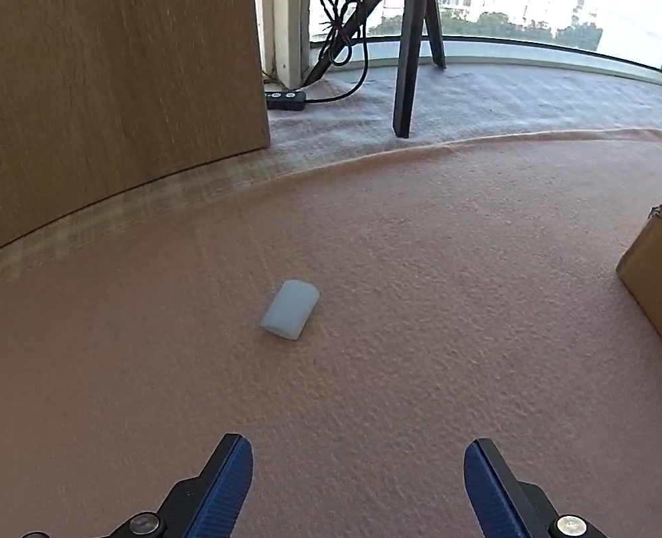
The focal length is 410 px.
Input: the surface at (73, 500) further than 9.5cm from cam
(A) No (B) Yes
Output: B
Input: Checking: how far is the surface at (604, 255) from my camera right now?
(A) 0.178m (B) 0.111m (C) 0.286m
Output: C
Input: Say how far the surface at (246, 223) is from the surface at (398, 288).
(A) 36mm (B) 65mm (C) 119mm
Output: C
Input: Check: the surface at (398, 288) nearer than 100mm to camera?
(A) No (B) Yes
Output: A
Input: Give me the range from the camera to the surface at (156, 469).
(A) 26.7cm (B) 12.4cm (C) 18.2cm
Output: C
